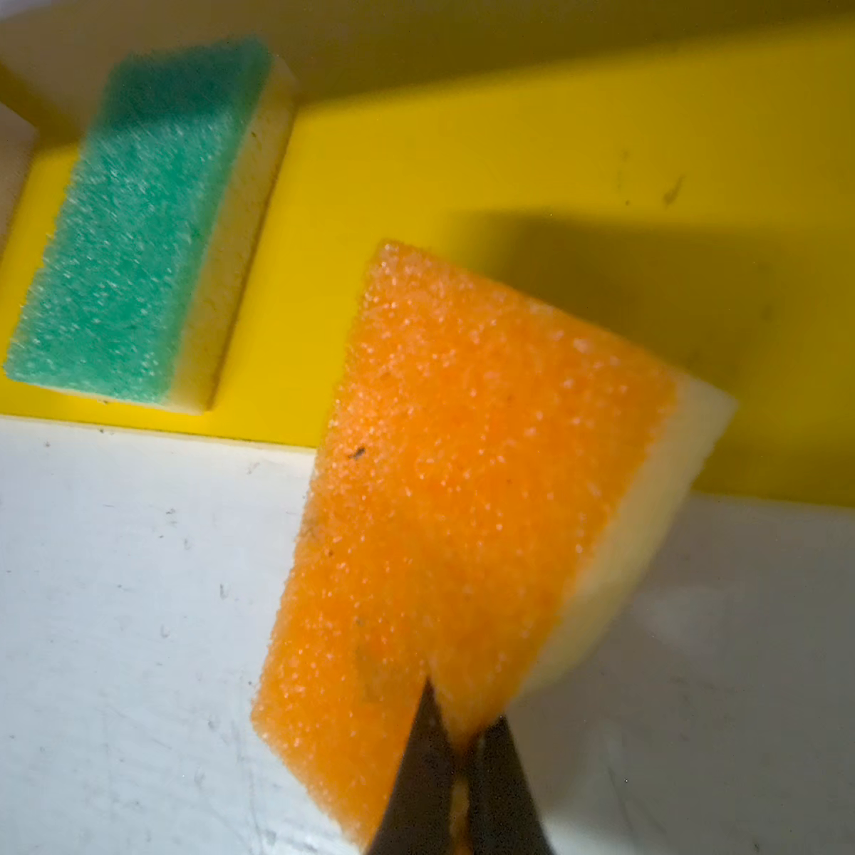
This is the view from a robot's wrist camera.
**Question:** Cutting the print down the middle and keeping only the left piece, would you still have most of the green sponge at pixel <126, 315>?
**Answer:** yes

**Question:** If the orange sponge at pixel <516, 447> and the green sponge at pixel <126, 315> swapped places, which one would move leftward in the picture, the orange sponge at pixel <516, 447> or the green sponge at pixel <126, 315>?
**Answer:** the orange sponge

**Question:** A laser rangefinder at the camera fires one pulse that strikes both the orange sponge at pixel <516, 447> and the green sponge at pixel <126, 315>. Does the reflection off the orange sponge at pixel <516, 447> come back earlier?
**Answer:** yes

